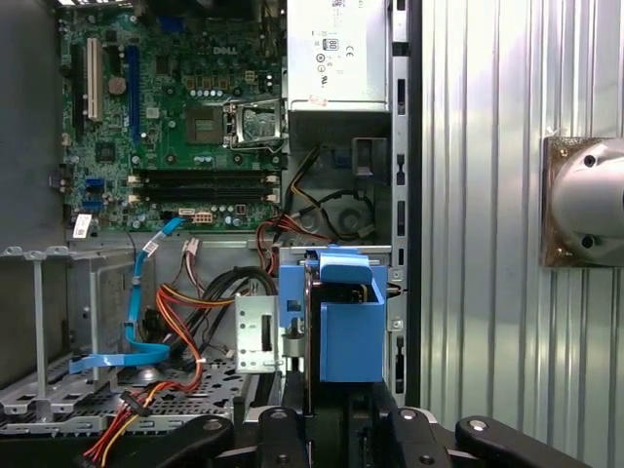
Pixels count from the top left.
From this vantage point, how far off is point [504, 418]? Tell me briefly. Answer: The scene depth at point [504, 418] is 48.0 cm.
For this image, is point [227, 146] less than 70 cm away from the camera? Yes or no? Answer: yes
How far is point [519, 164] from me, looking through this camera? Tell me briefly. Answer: Point [519, 164] has a depth from the camera of 46.8 cm.
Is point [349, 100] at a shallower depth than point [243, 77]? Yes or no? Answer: yes
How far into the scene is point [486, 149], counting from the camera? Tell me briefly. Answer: The camera sees point [486, 149] at a depth of 46.6 cm.
